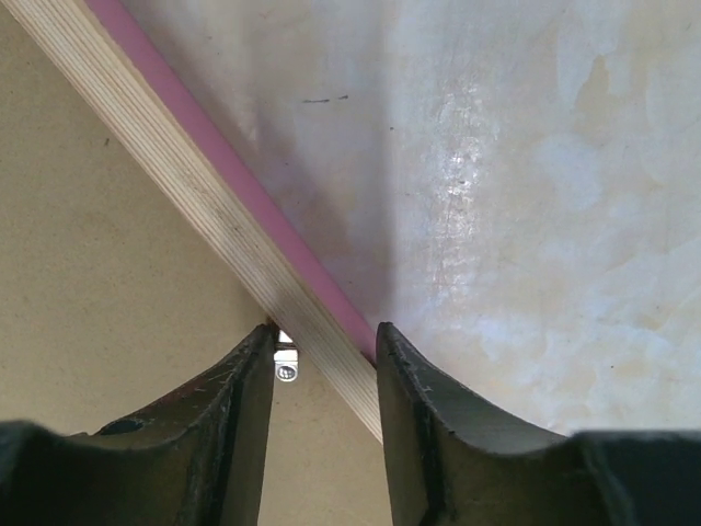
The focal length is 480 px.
[INFO] the metal clip at pixel (x=286, y=362) z distance from camera: 15.5cm
[INFO] true distance the point at (x=497, y=109) to the metal clip at pixel (x=286, y=362): 10.0cm
[INFO] range offset the point at (x=463, y=369) behind the point at (x=497, y=109): 4.0cm
[INFO] depth of the point at (x=102, y=78): 10.8cm
[INFO] the point at (x=102, y=78) → the point at (x=15, y=298) length: 8.7cm
[INFO] nearest pick (the point at (x=15, y=298), the point at (x=657, y=414)): the point at (x=15, y=298)
[INFO] depth reading for the point at (x=579, y=220): 14.5cm
